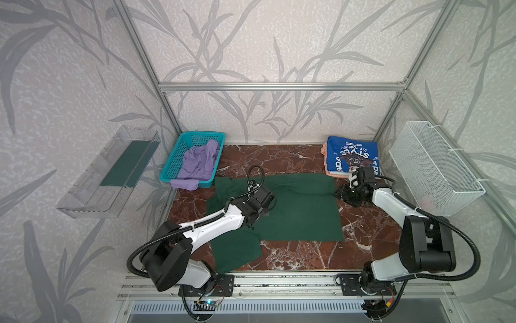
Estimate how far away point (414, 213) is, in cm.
49.4
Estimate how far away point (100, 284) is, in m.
0.664
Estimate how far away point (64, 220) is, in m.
0.550
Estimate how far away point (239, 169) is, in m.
1.123
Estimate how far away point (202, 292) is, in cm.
67.1
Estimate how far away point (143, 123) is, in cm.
89.8
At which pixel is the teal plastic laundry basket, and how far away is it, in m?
(172, 170), 1.039 m
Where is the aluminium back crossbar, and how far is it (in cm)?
(384, 87), 96.9 cm
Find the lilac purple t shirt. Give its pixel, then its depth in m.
(199, 163), 1.122 m
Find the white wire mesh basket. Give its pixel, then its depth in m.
(436, 187), 0.791 m
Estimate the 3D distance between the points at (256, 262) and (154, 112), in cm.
84.6
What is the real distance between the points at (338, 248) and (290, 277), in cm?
23.6
